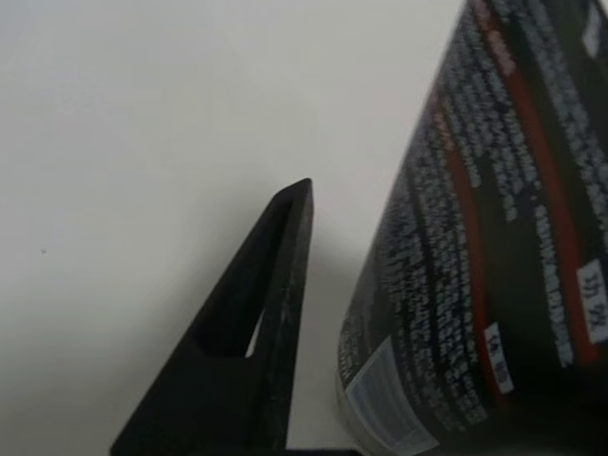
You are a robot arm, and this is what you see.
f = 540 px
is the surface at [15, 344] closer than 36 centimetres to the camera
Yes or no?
Yes
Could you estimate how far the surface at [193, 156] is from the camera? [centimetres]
Roughly 21.5 centimetres.
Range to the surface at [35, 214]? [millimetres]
About 203 millimetres from the camera.
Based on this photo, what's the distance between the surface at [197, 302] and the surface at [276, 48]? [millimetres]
Around 124 millimetres, point to point.
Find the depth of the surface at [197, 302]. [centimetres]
18.4 centimetres.
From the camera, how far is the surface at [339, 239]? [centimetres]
Around 19.4 centimetres.
